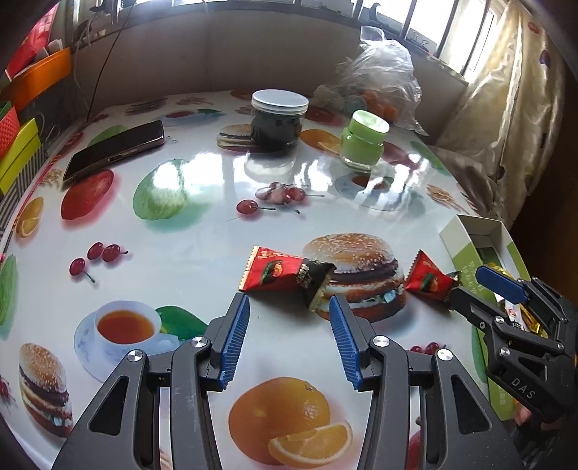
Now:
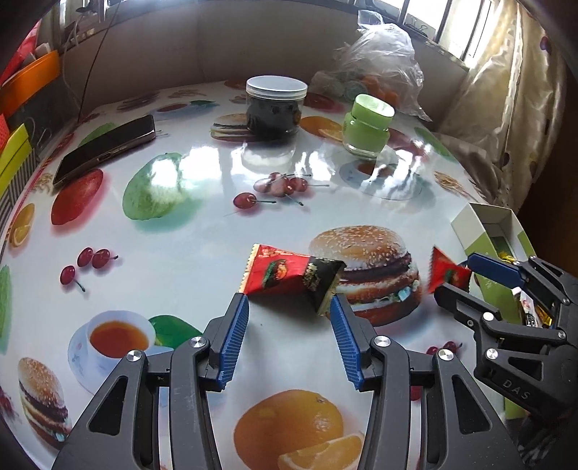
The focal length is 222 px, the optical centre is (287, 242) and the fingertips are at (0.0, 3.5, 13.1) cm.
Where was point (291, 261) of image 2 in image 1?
[286, 262]
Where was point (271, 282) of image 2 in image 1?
[268, 279]
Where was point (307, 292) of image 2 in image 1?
[300, 289]
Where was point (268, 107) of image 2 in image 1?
[271, 120]
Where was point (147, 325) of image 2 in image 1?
[154, 314]
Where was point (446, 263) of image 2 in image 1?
[429, 267]
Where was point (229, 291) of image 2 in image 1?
[230, 289]
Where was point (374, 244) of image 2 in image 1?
[363, 250]
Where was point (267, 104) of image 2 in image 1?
[271, 117]
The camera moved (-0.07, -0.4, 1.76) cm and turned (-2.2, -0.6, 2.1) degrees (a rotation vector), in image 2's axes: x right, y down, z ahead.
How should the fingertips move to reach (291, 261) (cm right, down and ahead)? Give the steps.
Match in image 1: (286, 262)
Lens distortion: small
Corrected for the turn = (286, 262) rotated by (2.2, 0.6, -2.1) degrees = (289, 253)
Disparity in y = 253 - 261 = -8 px, too small to triangulate
Depth ≈ 13.3 cm
Right of the camera = (x - centre x) × depth / focal length = (291 - 287) × 13.3 / 222 = 0.2 cm
Down from the camera = (y - centre y) × depth / focal length = (261 - 242) × 13.3 / 222 = 1.1 cm
From the fingertips = (right, down, depth) - fingertips = (0.2, 1.1, 13.3) - (0.0, 3.5, 13.1) = (0.2, -2.4, 0.2) cm
If I closed now, would that point be between the fingertips? no
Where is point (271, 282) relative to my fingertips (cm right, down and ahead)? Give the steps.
Match in image 1: (268, 279)
Lens distortion: small
Corrected for the turn = (268, 279) rotated by (2.2, 0.6, -2.1) degrees = (272, 271)
Disparity in y = 271 - 282 = -11 px
Pixels from centre = 271 - 242 = 29 px
Depth = (focal length × move down - pixels from centre × move ahead) / disparity = (222 × (-0.4) - 29 × 1.76) / (-11) = (-88.8 - 51.04) / (-11) = -139.84 / (-11) = 12.7 cm
Right of the camera = (x - centre x) × depth / focal length = (271 - 287) × 12.7 / 222 = -0.9 cm
Down from the camera = (y - centre y) × depth / focal length = (282 - 242) × 12.7 / 222 = 2.3 cm
From the fingertips = (right, down, depth) - fingertips = (-0.9, 2.3, 12.7) - (0.0, 3.5, 13.1) = (-0.9, -1.2, -0.4) cm
If I closed now, would that point be between the fingertips? maybe
